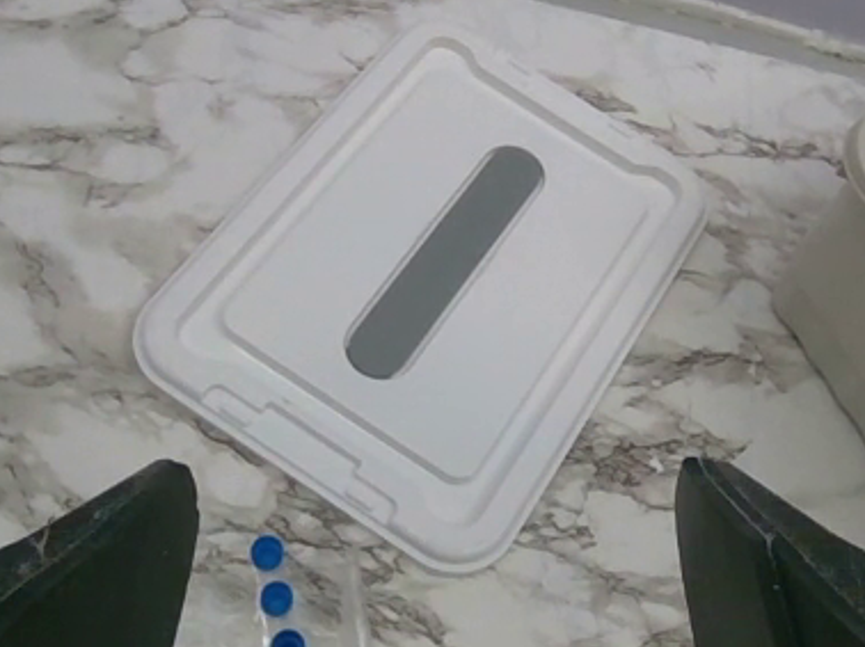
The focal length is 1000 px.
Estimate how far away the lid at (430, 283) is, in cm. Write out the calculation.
Real span ≈ 21.1 cm
Opposite edges: (268, 177), (598, 393)
Span in the image = sqrt((598 - 268)^2 + (393 - 177)^2) = 394 px
Depth = focal length * real span / span in the image = 1000 * 21.1 / 394 = 53.6 cm
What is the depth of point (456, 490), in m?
0.488
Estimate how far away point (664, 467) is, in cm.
52.8
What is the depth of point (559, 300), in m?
0.539
